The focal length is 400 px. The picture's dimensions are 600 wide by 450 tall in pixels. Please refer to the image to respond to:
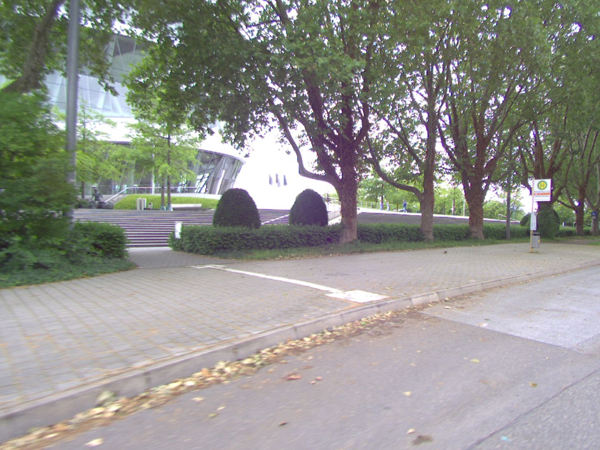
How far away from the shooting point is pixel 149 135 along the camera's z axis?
109ft

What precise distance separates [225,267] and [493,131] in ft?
95.8

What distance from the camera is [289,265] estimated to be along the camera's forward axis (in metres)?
11.5

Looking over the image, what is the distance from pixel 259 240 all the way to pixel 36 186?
27.4ft

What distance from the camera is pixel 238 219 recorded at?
16.4 metres

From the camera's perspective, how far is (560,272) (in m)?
12.3

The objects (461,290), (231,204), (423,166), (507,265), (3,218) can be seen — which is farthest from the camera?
(423,166)

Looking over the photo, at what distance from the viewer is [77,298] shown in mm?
6388

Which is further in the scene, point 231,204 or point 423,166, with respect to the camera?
point 423,166

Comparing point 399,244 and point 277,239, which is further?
point 399,244

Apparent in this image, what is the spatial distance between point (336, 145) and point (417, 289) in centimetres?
1198

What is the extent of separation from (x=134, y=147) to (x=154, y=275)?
2650 centimetres

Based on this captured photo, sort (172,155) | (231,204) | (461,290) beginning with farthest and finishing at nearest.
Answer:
(172,155), (231,204), (461,290)

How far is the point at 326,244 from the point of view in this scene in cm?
1750

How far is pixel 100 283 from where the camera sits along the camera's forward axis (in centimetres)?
789

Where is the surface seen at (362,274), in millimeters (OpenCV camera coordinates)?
(1545, 1166, 9707)

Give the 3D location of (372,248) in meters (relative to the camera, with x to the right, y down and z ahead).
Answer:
(3.23, 1.01, 17.73)

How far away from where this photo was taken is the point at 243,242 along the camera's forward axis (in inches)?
605

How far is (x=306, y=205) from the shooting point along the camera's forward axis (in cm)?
1924

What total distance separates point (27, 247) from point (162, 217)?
1847 cm

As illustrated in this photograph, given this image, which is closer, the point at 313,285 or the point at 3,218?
the point at 313,285

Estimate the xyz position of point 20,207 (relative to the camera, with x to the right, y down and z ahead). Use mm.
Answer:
(-5911, -356, 8743)

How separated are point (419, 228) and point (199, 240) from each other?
14.0 meters
